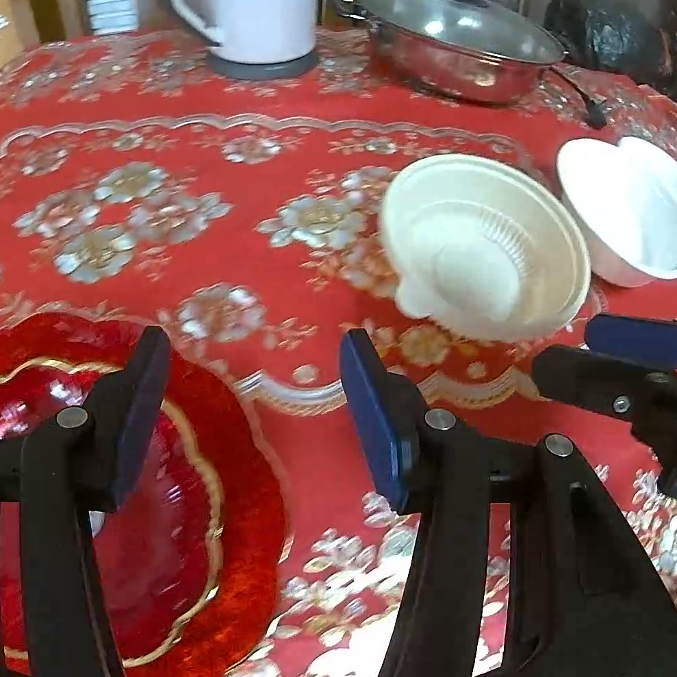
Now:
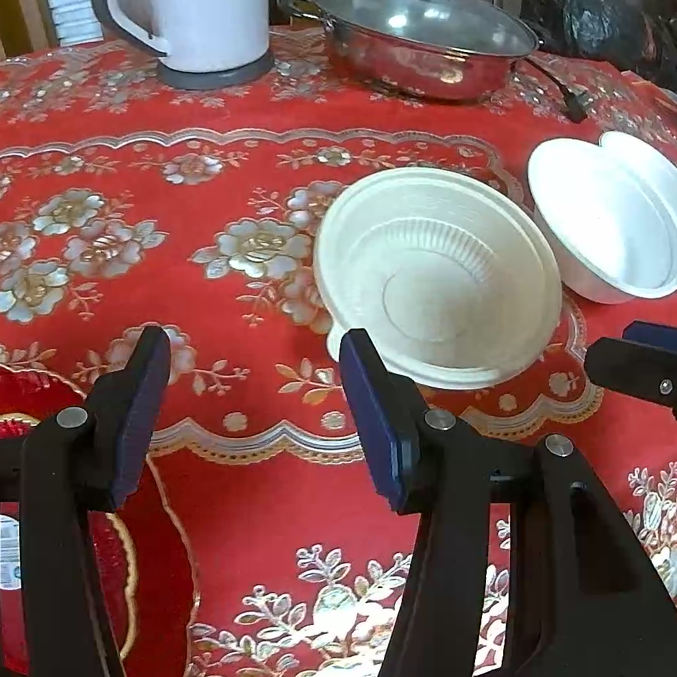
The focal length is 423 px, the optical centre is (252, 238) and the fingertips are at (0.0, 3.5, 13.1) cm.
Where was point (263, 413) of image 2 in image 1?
[331, 367]
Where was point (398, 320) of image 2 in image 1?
[447, 290]
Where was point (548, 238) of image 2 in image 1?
[579, 225]
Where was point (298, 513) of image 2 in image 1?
[364, 458]
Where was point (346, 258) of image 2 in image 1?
[402, 231]
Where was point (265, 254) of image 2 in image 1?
[325, 227]
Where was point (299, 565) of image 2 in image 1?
[367, 508]
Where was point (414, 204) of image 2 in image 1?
[460, 188]
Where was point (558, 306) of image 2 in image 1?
[588, 279]
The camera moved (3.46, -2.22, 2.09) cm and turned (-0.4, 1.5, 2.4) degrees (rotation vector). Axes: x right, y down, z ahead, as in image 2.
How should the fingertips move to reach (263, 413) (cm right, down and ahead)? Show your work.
Same point in image 1: (331, 367)
Lens distortion: small
Corrected for the turn = (331, 367) rotated by (0.4, -1.5, -2.4) degrees = (325, 360)
Disparity in x = 325 − 263 = 62 px
Pixels from centre = 325 − 252 = 73 px
Depth = (focal length × move right − pixels from centre × move ahead) ÷ disparity = (423 × 3.46 − 73 × 2.09) ÷ 62 = (1463.58 − 152.57) ÷ 62 = 1311.01 ÷ 62 = 21.1 cm
Right of the camera ≈ 0.6 cm
Down from the camera ≈ 9.3 cm
Offset = (right, down, depth) − fingertips = (0.6, 9.3, 21.1) − (0.0, 3.5, 13.1) = (0.6, 5.8, 8.0) cm
Would closing now pinch that exact spot? no
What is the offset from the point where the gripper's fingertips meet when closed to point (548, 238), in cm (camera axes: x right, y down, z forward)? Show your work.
Same point in image 1: (579, 225)
Lens distortion: too large to triangulate
Depth ≈ 22.0 cm
Right of the camera ≈ 18.7 cm
Down from the camera ≈ 0.0 cm
Offset = (right, down, depth) − fingertips = (18.7, 0.0, 22.0) − (0.0, 3.5, 13.1) = (18.7, -3.5, 8.9) cm
Would closing now pinch that exact spot? no
